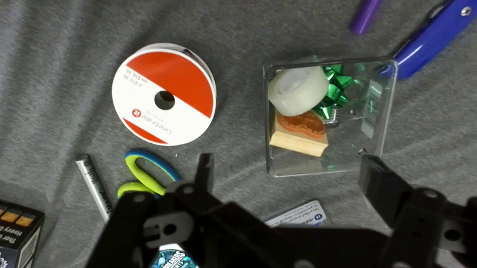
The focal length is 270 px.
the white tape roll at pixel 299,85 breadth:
50 mm
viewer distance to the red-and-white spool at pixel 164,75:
256 mm
